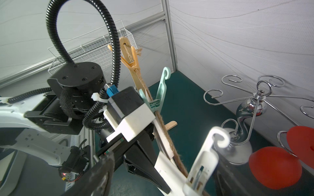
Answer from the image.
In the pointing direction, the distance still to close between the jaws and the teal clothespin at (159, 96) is 0.066 m.
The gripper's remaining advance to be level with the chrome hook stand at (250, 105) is 0.189 m.
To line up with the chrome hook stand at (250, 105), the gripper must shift right.
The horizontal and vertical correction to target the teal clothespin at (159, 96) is 0.003 m to the left and 0.022 m up.
